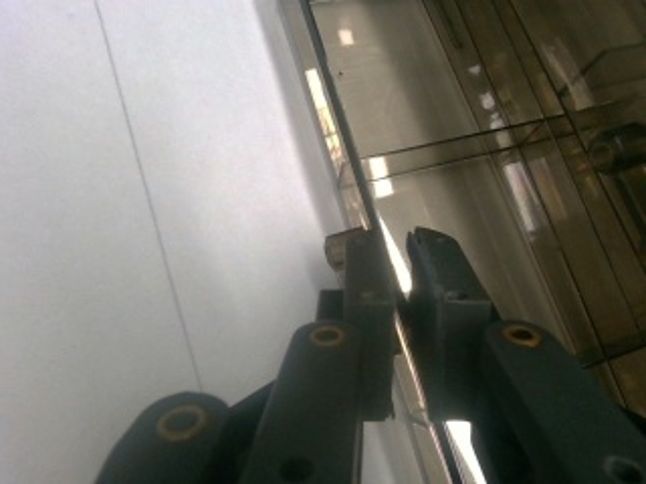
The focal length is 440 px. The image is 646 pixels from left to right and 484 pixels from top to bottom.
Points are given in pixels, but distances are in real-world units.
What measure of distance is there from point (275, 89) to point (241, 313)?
0.07 metres

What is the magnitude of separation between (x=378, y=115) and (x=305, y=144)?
0.098 ft

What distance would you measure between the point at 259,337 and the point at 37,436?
58 mm

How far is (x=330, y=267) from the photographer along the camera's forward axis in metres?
0.13

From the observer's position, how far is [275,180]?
138 mm

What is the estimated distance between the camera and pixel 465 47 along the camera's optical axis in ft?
0.51

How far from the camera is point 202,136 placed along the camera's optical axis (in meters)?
0.14

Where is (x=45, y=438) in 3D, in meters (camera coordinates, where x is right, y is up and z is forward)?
(-0.068, -0.049, 0.114)

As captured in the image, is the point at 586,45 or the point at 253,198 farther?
the point at 253,198

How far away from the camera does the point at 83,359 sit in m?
0.12

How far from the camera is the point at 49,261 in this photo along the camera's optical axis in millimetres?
126

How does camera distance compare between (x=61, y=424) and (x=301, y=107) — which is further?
(x=301, y=107)

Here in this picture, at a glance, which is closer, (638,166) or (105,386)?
(638,166)

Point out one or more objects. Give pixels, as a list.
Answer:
- box (560, 152)

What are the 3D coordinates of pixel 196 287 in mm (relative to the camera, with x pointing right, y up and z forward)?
(-35, -13, 127)

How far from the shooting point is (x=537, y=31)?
11.6 centimetres

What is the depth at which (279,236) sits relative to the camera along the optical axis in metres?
0.13
